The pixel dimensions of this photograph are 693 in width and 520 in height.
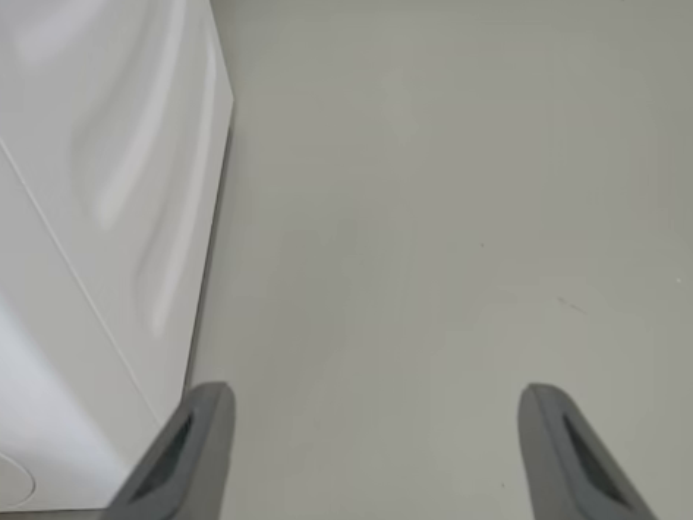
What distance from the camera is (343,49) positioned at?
32.70 inches

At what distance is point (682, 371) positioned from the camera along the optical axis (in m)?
0.489

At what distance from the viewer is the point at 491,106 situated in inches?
28.69

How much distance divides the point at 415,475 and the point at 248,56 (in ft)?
1.803

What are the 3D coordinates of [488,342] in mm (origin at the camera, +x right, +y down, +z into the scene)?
(104, 61, 523)

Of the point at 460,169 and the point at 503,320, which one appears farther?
the point at 460,169

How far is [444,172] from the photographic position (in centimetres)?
66.5

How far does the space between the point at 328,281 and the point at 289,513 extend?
201 mm

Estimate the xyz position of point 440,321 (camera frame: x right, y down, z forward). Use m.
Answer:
(0.070, 0.048, 0.542)

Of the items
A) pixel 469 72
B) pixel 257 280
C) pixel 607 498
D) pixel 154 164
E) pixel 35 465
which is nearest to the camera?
pixel 607 498

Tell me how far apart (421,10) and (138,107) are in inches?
19.88

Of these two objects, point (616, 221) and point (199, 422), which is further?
point (616, 221)

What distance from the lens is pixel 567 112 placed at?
2.325 feet

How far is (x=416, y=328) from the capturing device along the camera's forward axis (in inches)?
21.27

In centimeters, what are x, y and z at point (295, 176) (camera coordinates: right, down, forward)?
(-4.8, -7.5, 68.2)

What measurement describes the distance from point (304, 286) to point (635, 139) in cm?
33.5

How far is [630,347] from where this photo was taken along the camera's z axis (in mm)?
508

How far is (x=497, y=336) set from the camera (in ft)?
1.727

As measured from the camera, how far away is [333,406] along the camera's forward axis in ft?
1.630

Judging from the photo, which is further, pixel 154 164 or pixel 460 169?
pixel 460 169

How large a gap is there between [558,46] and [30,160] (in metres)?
0.626

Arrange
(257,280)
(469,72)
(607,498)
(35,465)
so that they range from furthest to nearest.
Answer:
(469,72) > (257,280) > (35,465) > (607,498)

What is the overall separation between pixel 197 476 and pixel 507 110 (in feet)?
2.225
